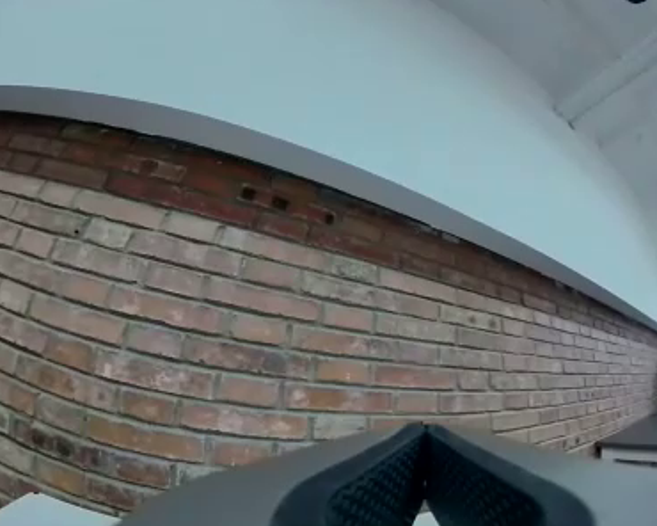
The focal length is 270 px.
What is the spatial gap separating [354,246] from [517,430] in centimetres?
74.0

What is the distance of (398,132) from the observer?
676mm

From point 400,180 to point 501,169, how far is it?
18.48 inches

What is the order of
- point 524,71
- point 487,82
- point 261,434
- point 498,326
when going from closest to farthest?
point 261,434 → point 498,326 → point 487,82 → point 524,71

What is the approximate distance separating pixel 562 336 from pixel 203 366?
1.181m

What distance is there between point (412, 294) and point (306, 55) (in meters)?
0.726

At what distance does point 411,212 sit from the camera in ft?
2.226

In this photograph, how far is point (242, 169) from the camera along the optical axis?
0.670 metres

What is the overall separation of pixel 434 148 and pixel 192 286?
686 millimetres

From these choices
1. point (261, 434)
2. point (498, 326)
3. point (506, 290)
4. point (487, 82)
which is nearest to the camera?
point (261, 434)

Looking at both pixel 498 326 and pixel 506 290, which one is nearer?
pixel 498 326

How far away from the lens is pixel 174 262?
55.7cm

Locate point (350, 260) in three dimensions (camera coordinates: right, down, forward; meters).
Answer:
(0.052, -0.007, 0.651)

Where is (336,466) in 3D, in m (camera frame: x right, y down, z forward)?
(-0.001, 0.058, 0.067)

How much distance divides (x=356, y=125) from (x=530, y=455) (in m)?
0.707

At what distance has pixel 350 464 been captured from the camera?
0.067 meters

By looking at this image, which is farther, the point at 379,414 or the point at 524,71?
the point at 524,71

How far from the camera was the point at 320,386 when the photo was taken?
1.728 ft

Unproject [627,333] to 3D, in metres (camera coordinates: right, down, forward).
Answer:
(1.832, 0.413, 0.955)

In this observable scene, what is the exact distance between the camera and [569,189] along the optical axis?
0.952m

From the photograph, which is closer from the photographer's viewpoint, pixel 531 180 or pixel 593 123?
pixel 531 180

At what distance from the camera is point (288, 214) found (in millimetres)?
656

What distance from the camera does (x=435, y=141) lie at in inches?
28.05
